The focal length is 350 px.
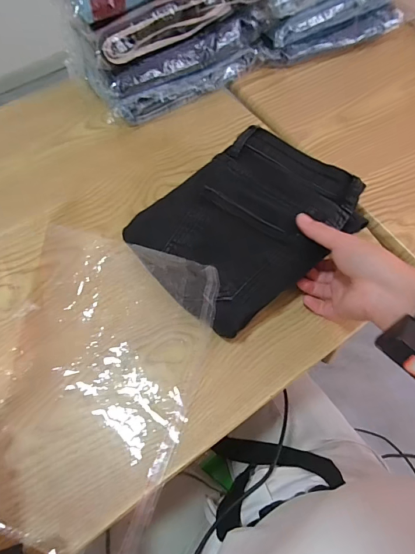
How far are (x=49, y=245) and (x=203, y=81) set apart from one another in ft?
1.109

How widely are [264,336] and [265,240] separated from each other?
0.351 feet

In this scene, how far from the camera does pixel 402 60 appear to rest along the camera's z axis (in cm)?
58.3

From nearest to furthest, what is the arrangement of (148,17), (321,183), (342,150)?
(321,183) < (148,17) < (342,150)

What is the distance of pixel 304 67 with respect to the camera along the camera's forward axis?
1.924ft

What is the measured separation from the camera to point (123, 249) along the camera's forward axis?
42.1 centimetres

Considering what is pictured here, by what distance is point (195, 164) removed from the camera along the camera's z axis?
50.1cm

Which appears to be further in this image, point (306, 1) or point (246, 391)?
point (306, 1)

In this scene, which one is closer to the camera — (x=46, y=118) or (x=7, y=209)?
(x=7, y=209)

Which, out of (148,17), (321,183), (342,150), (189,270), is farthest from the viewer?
(342,150)

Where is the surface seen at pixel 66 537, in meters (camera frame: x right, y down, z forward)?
(-0.123, 0.227, 0.307)

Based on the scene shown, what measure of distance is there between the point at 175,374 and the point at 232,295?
0.106m

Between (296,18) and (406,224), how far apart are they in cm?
35.1

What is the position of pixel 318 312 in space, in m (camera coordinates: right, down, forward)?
(0.123, 0.039, 0.390)

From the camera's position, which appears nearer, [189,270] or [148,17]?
[189,270]

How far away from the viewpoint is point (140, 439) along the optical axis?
33.8 centimetres

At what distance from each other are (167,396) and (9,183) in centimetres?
37.2

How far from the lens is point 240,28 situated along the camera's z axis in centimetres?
51.8

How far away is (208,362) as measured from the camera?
37.7 cm

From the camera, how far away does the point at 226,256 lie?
0.376 metres

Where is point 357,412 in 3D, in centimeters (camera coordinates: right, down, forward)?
(42.6, 38.5, 100.2)

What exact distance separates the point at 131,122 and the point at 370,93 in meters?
0.378

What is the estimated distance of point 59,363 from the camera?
1.223 feet
